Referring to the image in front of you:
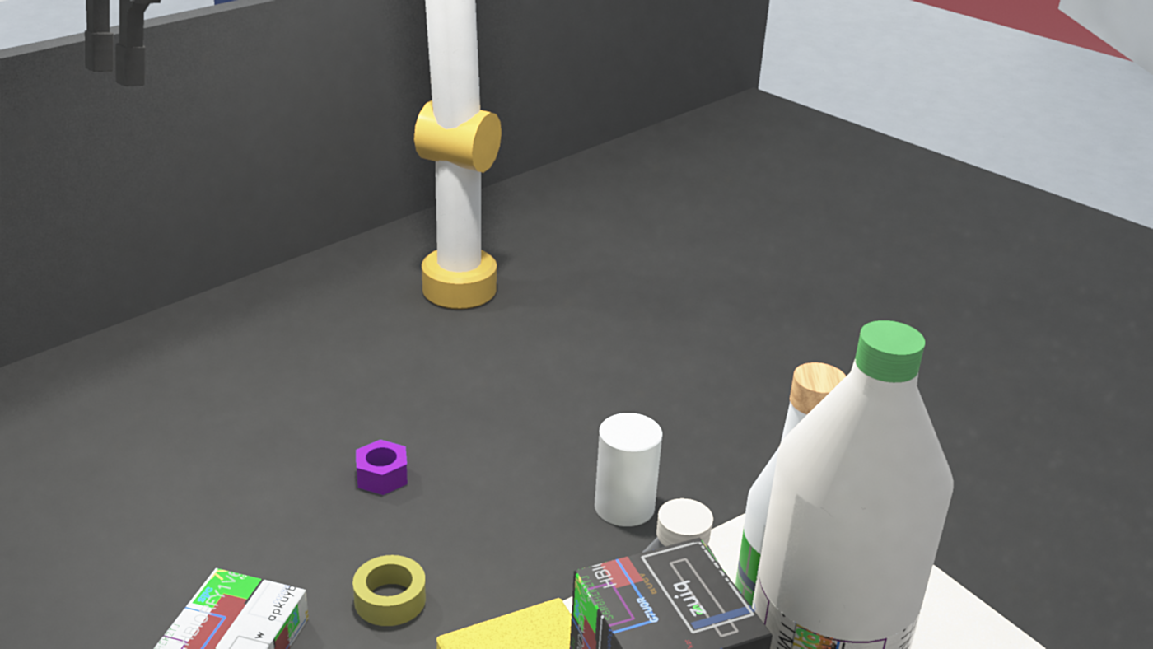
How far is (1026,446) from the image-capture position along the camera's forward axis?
1027 mm

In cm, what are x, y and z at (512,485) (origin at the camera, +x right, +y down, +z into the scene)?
(-5.0, 12.7, 95.4)

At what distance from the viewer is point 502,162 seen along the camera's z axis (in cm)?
141.8

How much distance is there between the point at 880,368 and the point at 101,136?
0.750 m

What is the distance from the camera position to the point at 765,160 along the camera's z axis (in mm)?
1515

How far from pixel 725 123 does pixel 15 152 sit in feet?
3.001

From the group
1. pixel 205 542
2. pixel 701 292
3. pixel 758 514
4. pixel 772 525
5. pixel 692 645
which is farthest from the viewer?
pixel 701 292

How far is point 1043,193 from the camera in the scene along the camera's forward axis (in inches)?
57.70

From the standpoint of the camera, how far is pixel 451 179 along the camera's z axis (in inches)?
44.00

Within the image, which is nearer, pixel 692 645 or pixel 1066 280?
pixel 692 645

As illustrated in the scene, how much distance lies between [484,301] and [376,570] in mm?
392

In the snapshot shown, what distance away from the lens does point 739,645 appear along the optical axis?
557 millimetres

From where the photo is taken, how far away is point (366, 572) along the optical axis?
0.837m

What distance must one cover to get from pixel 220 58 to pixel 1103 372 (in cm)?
86.4

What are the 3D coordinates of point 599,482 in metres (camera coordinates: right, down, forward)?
(0.018, 0.119, 0.912)

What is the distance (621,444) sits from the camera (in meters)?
0.884

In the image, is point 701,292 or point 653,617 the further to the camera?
point 701,292
